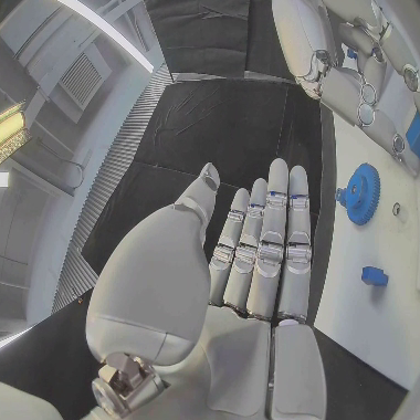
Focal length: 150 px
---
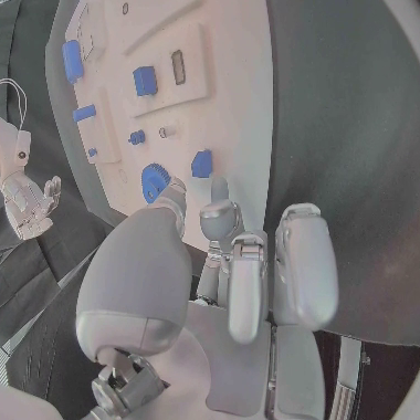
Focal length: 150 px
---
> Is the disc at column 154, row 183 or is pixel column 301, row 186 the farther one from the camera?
disc at column 154, row 183
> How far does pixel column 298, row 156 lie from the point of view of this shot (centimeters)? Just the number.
11
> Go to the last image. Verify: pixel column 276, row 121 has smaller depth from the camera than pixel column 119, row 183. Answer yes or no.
Yes
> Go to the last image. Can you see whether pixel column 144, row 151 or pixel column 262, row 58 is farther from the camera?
pixel column 144, row 151
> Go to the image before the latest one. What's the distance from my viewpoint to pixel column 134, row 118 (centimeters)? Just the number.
147
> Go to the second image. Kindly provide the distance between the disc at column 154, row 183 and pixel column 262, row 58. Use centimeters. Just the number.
16
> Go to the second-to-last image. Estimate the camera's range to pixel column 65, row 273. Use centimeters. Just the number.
118
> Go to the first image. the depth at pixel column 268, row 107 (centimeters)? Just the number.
91
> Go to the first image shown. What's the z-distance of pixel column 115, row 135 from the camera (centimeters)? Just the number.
156
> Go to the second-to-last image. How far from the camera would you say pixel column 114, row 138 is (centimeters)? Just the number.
151
